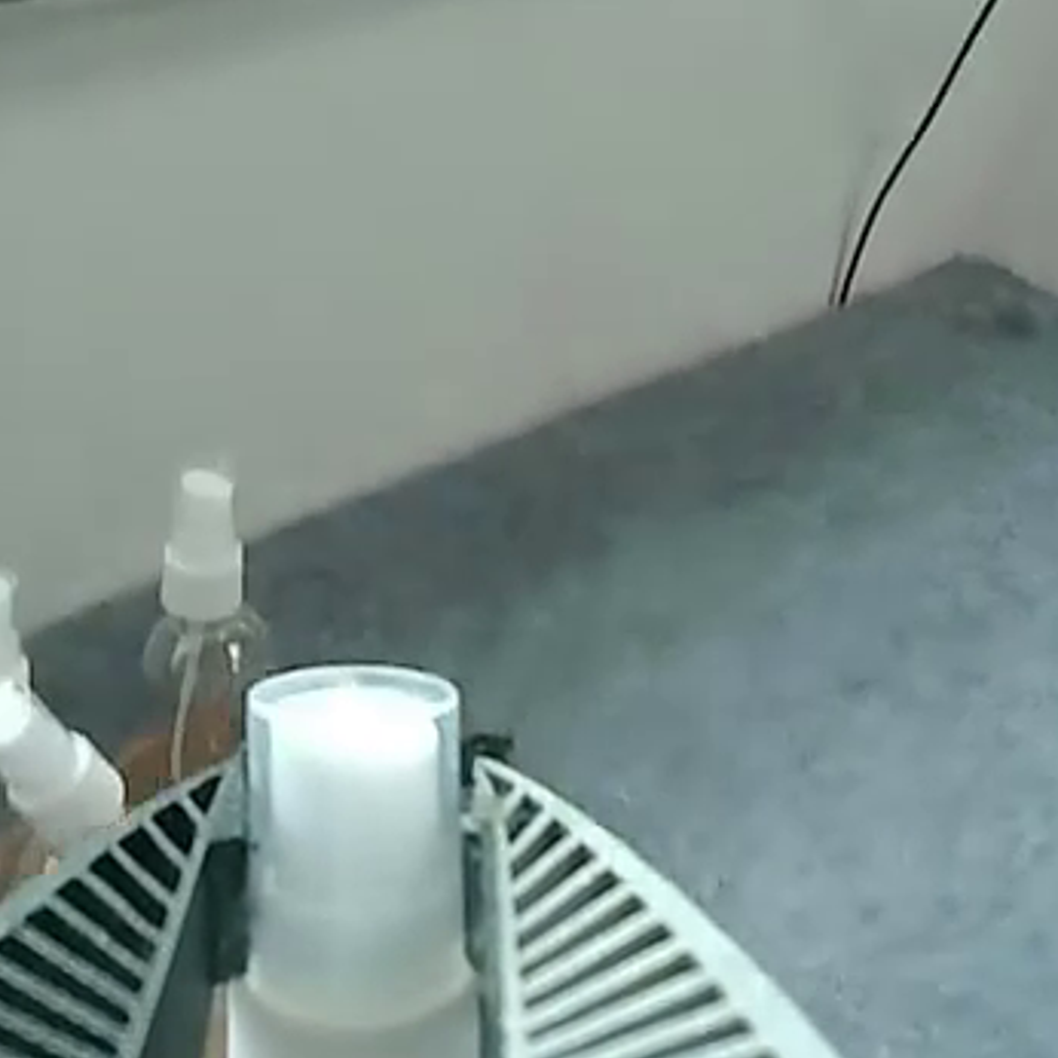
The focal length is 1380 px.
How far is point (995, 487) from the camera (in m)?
0.586
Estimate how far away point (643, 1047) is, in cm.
9.3
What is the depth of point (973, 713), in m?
0.480
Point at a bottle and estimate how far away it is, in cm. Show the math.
Location: (209, 643)
Opposite edges: (155, 630), (266, 652)
Apparent span = sqrt((266 - 155)^2 + (652 - 630)^2) = 113 px
True span ≈ 3.4 cm
Depth = focal length * true span / apparent span = 1380 * 3.4 / 113 = 41.5 cm
